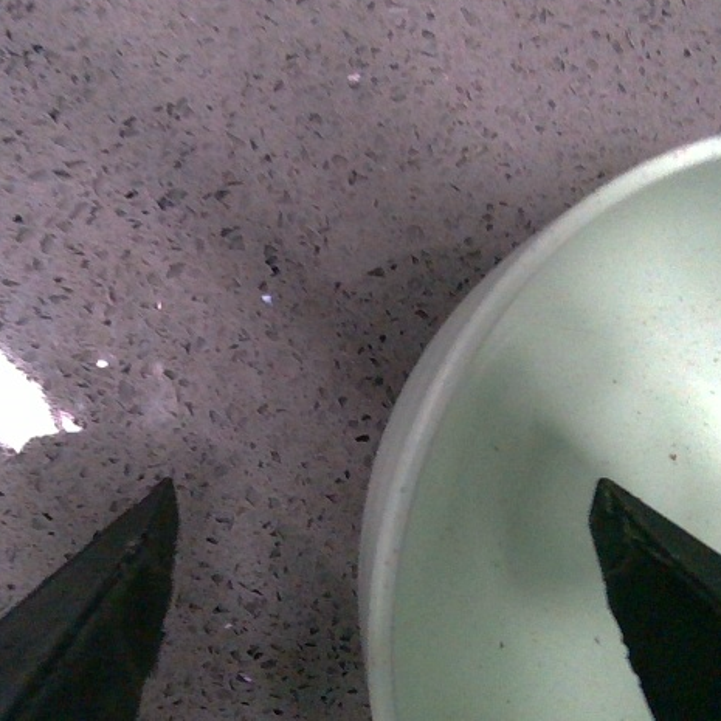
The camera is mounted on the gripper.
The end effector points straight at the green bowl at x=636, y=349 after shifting 0.060m to the right and 0.005m up.
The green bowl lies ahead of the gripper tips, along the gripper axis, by 0.040m.
